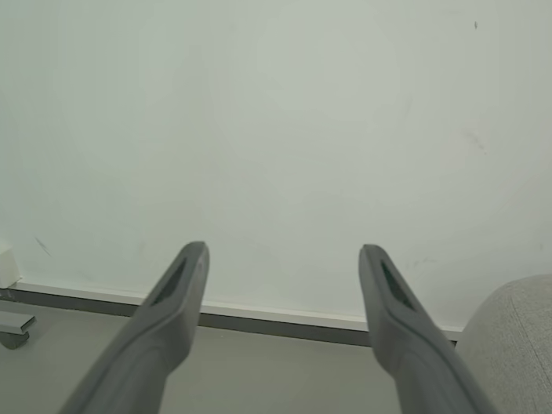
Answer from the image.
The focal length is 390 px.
The z-distance from the camera to the spot at pixel x=149, y=110 is 71.2 cm.
The distance between the lens and the spot at pixel x=235, y=171 is 71.1 cm.
The depth of the spot at pixel x=223, y=124 is 68.4 cm.
The distance from the camera to the spot at pixel x=310, y=55 is 60.6 cm.
The vector from the spot at pixel x=149, y=110 to the spot at pixel x=357, y=371 has a length of 63.0 cm.
The estimated depth of the spot at pixel x=316, y=168 from the camera is 67.1 cm.
The spot at pixel x=263, y=104 is at a depth of 65.3 cm.
